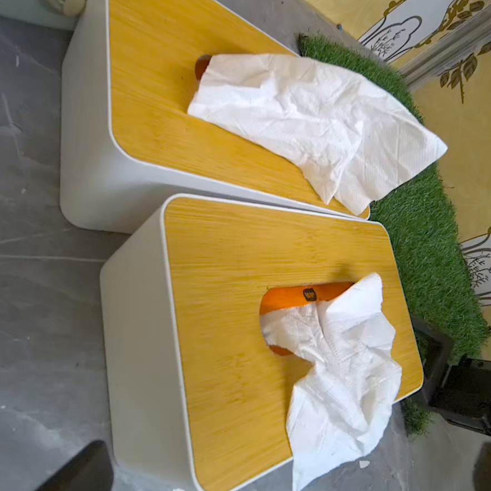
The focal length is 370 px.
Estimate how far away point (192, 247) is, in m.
0.178
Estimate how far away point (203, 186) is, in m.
0.203
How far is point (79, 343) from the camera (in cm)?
21.7
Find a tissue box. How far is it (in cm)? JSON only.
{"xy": [201, 383], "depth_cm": 16.2}
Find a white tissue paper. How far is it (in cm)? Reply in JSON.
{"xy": [301, 106], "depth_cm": 21.4}
